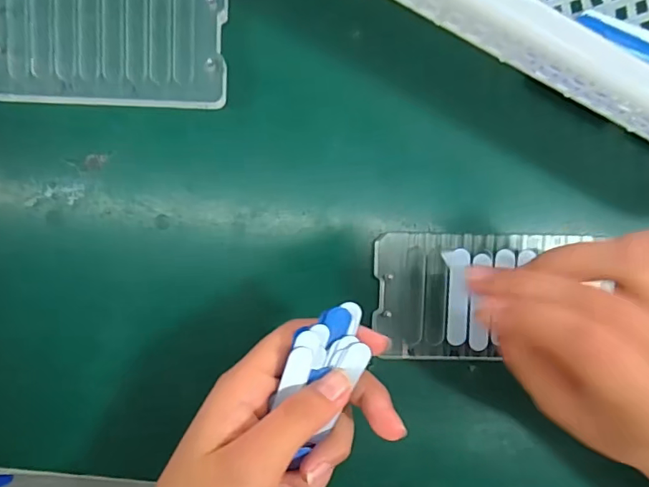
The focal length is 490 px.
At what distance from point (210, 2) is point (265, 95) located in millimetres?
50

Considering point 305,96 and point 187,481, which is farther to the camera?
point 305,96

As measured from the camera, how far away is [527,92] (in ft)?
0.92

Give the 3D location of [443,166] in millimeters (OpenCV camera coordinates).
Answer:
(65, -41, 283)

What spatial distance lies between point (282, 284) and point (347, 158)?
0.253ft

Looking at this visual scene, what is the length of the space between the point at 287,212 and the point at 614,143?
0.594 ft

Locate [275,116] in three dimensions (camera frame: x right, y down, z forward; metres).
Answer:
(-0.027, -0.066, 0.272)

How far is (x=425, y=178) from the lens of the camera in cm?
28.1

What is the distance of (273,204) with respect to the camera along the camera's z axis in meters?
0.27

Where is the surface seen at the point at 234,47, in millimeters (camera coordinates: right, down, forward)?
(-48, -101, 270)

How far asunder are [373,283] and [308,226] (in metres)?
0.05

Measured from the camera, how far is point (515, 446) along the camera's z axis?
273 mm

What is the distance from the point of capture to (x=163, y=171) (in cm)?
26.7

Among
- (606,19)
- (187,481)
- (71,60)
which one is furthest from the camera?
(606,19)

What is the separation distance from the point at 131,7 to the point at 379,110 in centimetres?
13.7

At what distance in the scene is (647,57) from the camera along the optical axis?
0.935ft

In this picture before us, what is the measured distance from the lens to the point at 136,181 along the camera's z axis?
26.7cm

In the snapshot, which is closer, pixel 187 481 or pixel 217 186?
pixel 187 481

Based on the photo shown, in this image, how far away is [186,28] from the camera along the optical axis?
0.857 feet

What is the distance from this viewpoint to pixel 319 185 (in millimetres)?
275

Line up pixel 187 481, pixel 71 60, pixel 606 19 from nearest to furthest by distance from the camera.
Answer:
pixel 187 481, pixel 71 60, pixel 606 19

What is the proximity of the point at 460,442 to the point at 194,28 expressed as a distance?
0.27 m
